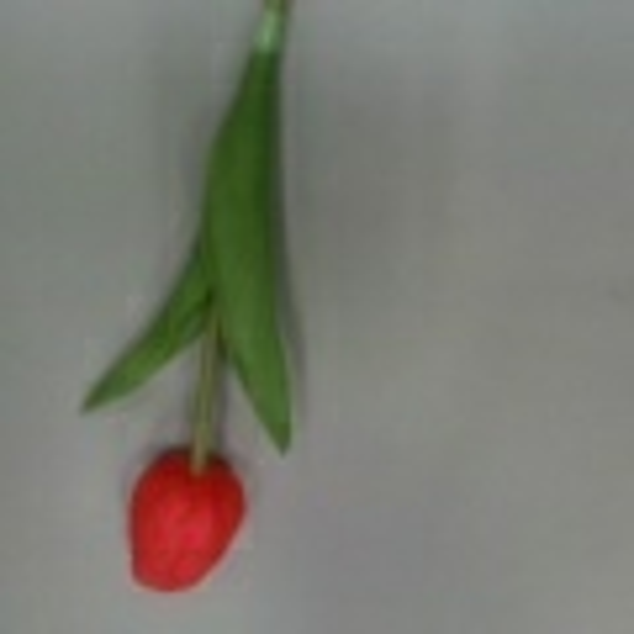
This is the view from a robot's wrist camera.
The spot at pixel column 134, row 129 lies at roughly 225 mm from the camera.
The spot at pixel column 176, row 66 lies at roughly 218 mm from the camera.
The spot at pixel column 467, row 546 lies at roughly 276 mm from the camera.
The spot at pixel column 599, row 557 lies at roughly 277 mm from the camera.
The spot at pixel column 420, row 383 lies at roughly 250 mm from the camera.
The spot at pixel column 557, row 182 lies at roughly 226 mm from the camera.
